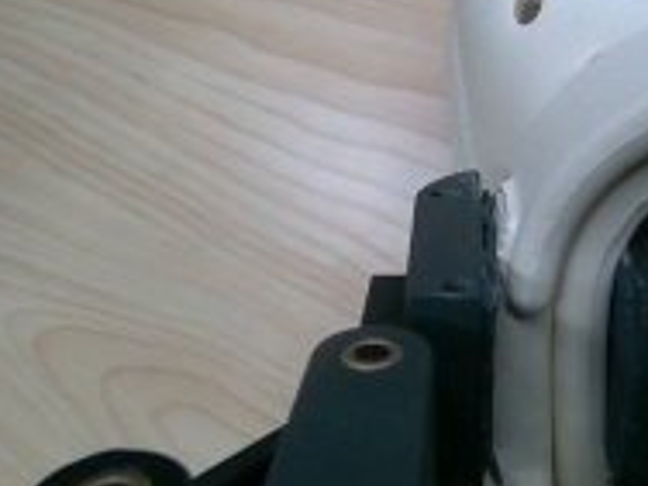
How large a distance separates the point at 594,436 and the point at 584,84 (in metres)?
0.041

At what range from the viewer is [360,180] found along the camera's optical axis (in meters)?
0.218

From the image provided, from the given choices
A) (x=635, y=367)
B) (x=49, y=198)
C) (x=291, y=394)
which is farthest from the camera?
(x=49, y=198)

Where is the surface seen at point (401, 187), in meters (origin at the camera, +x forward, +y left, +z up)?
(0.211, -0.022, 0.016)

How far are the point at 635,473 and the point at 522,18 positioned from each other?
0.070m

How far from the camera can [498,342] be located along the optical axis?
84 millimetres

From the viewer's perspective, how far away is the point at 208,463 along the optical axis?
0.204m

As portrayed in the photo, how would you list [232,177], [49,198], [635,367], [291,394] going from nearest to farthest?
1. [635,367]
2. [291,394]
3. [232,177]
4. [49,198]

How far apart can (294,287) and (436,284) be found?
13.8 centimetres

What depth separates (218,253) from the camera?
0.228 m

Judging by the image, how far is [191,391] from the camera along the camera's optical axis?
214mm

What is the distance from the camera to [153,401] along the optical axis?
218 millimetres

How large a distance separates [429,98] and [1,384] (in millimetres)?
150

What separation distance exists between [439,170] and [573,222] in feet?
0.430

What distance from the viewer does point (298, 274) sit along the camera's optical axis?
0.215m

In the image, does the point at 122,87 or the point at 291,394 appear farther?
the point at 122,87

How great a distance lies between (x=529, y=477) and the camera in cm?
8.4

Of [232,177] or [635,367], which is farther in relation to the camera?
[232,177]

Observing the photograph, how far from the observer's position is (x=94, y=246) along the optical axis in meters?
0.249

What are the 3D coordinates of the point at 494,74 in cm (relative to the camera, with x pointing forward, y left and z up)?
(10.9, -2.5, 2.5)

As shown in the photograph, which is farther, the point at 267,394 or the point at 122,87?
the point at 122,87

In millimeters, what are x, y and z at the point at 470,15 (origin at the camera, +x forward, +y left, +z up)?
(124, -25, 39)

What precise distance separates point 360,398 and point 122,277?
0.185 m
